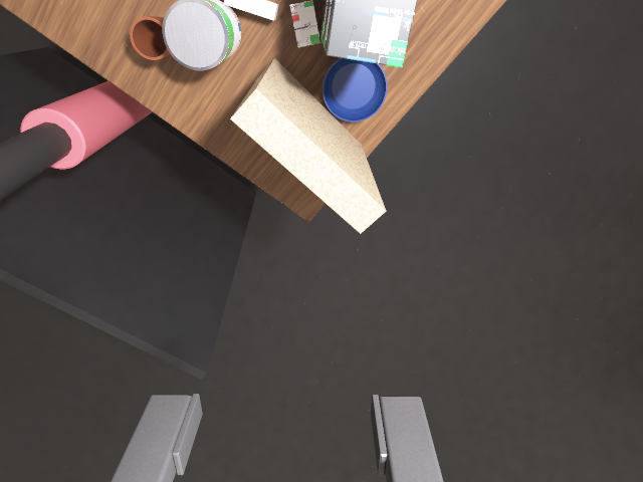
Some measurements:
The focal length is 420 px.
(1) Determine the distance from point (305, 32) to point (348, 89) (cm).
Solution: 11 centimetres.
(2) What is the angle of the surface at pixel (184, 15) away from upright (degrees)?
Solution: 90°.
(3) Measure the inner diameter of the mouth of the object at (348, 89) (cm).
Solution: 9 centimetres.
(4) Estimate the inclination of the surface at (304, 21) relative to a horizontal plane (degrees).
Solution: 0°.
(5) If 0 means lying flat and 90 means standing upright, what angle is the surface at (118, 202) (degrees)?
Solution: 90°.
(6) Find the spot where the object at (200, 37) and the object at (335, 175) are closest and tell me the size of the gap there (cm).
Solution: 4 centimetres.
